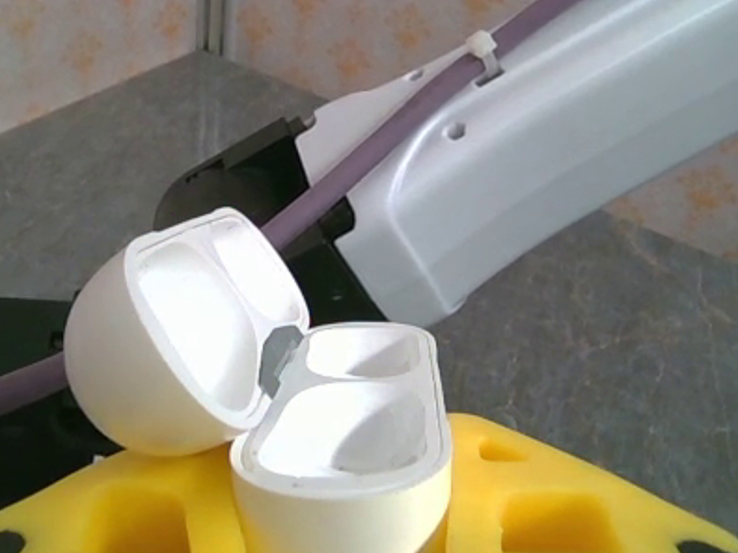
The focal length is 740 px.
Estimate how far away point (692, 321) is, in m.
0.616
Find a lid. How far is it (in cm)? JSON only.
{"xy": [170, 360], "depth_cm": 6.5}
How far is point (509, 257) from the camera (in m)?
0.212
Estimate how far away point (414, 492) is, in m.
0.062
